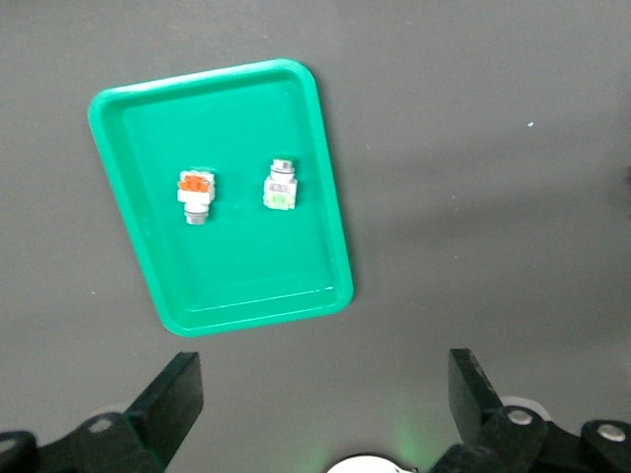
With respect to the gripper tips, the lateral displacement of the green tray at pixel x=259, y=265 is 12.1 centimeters to the left.
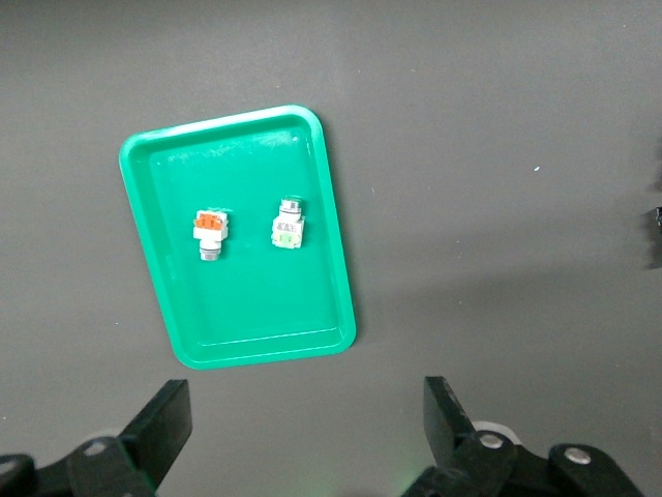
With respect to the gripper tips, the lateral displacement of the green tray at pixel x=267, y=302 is 8.6 centimeters to the left.
